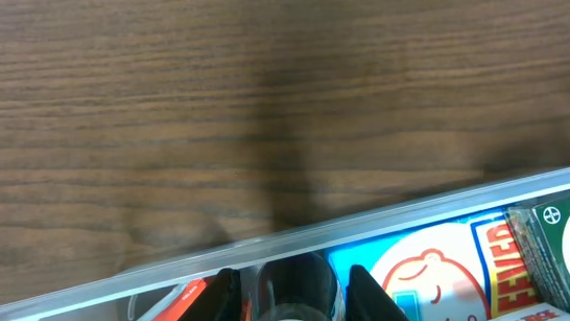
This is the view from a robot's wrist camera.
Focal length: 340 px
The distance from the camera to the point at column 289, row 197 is 20.7 centimetres.
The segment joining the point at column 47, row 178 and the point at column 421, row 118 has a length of 23.3 centimetres.
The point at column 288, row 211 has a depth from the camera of 20.6 centimetres.
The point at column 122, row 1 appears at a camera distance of 21.3 centimetres.
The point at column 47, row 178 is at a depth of 20.3 centimetres.
